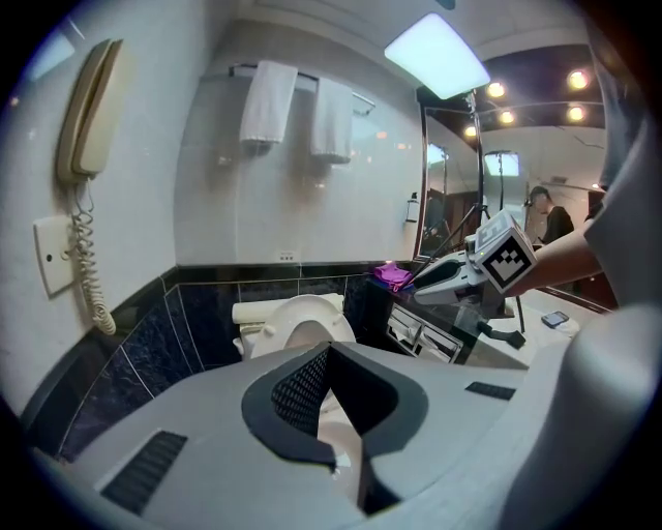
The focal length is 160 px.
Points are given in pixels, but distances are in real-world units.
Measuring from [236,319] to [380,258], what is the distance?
702mm

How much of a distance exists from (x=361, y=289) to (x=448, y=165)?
40.11 inches

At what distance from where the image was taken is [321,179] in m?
0.57

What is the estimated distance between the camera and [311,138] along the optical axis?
0.45 meters

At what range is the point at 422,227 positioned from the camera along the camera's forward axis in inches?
33.67

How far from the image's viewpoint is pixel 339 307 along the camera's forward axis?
63.3 cm

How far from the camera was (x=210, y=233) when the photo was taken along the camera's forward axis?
0.45m

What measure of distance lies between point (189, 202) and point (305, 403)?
0.62 metres

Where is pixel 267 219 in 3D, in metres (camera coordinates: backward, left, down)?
(-0.525, 0.214, -0.152)

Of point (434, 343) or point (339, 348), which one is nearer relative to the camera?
point (339, 348)

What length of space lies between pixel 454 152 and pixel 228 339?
1.65 metres

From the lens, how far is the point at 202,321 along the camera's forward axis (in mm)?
498

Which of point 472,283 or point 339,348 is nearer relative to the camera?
point 339,348

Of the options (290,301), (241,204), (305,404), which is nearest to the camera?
(305,404)

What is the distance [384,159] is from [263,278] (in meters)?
0.78

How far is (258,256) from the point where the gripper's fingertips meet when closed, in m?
0.51

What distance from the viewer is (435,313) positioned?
18.63 inches

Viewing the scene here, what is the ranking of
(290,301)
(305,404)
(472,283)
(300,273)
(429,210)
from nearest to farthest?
1. (305,404)
2. (472,283)
3. (290,301)
4. (300,273)
5. (429,210)

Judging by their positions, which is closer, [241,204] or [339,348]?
[339,348]

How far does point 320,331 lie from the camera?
1.478 ft

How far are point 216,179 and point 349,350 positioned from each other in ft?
1.98

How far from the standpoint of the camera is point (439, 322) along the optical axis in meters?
0.44

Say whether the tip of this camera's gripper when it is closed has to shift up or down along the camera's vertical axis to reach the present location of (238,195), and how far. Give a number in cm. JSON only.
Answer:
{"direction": "up", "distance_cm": 28.2}

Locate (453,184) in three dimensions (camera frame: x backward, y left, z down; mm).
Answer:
(-795, -821, -510)

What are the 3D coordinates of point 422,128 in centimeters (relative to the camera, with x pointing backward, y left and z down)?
(-72.8, -61.0, -86.2)

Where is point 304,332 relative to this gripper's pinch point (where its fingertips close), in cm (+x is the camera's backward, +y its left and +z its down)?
(-34.2, 7.9, 16.1)

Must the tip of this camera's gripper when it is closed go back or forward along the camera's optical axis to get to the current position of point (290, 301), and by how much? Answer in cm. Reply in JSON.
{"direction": "forward", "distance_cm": 32.4}
